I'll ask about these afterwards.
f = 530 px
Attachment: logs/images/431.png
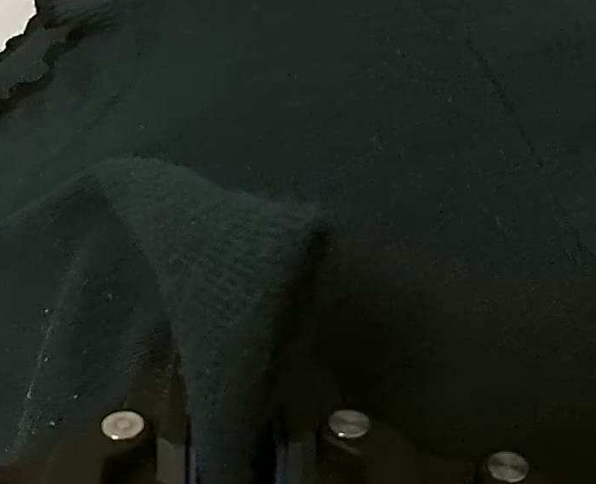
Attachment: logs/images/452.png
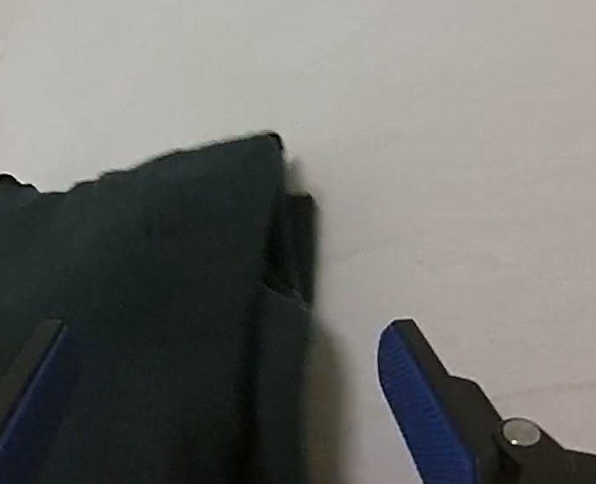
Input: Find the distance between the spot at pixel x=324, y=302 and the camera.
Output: 0.203 metres.
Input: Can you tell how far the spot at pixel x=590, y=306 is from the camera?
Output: Roughly 0.152 metres.
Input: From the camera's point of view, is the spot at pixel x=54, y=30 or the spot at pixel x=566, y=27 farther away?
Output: The more distant is the spot at pixel x=54, y=30.
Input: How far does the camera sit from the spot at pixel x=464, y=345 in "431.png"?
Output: It's 0.121 metres away.
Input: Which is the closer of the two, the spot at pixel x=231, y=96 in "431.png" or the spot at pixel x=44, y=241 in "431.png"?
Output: The spot at pixel x=231, y=96 in "431.png" is closest.
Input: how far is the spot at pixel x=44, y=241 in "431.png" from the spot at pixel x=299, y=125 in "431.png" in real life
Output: It's about 0.114 metres.
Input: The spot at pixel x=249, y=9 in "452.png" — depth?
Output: Maybe 0.335 metres.
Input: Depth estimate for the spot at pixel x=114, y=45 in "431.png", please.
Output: About 0.207 metres from the camera.
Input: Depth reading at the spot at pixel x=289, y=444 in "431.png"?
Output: 0.083 metres from the camera.
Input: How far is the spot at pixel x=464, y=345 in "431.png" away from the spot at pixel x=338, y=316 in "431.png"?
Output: My estimate is 0.033 metres.
